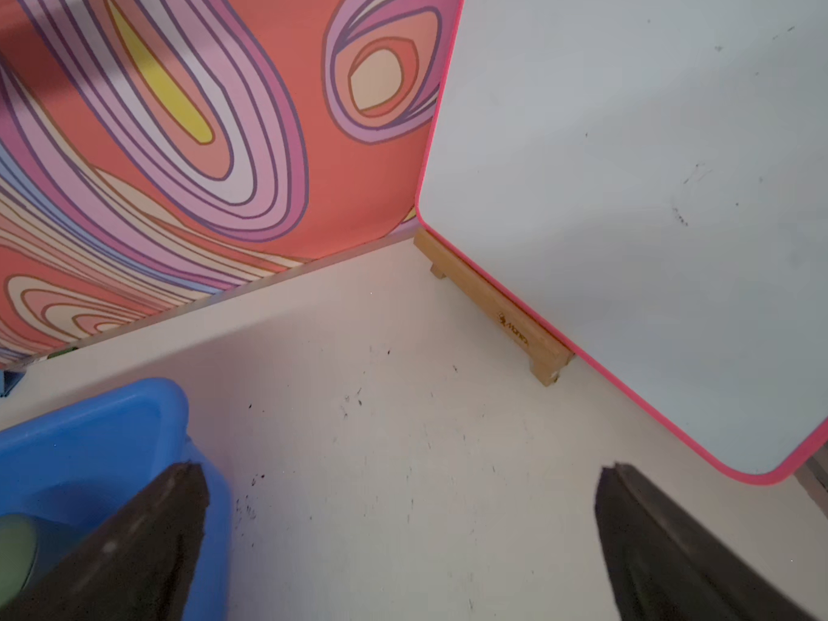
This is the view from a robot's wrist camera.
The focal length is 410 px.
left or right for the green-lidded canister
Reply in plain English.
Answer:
Relative to my fingers, the green-lidded canister is on my left.
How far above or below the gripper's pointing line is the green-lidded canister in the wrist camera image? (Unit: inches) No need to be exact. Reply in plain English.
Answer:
To bring the jaws onto the green-lidded canister vertically in the wrist view, the gripper should travel 8 inches down.
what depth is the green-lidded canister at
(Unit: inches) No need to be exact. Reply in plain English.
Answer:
From the lens, the green-lidded canister is about 11 inches away.
